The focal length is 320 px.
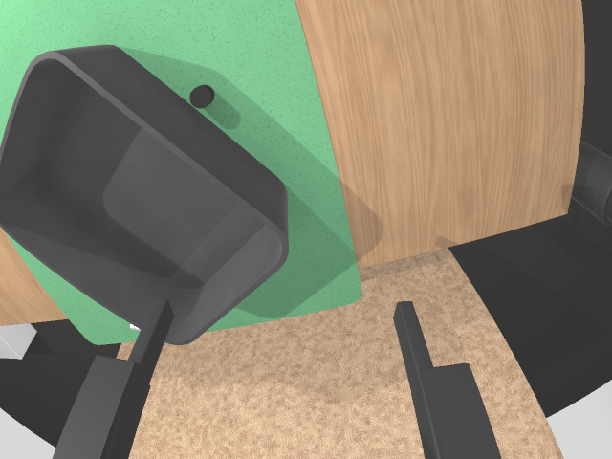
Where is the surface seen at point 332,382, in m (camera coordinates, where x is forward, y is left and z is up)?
(0.598, -0.054, -0.312)

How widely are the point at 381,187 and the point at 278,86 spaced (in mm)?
129

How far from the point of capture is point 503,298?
1387mm

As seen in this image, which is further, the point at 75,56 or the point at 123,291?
the point at 123,291

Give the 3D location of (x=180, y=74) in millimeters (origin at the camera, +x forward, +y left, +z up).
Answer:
(219, 100, 124)

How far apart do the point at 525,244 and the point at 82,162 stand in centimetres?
154.4

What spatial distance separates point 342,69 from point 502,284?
1.49m

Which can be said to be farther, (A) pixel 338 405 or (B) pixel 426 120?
(A) pixel 338 405

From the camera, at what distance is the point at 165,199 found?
274mm

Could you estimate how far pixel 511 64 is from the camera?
0.22 metres

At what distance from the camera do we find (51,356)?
1.51 metres

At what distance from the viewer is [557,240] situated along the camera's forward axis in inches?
47.59

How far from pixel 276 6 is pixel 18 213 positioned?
290mm

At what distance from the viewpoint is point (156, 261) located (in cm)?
31.2

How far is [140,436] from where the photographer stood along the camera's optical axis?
1.769ft

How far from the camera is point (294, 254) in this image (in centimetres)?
32.0

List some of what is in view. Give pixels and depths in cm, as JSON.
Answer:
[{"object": "bin", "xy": [136, 192], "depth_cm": 26.8}, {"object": "cap", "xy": [202, 97], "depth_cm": 21.9}]

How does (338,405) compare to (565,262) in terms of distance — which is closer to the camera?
(338,405)
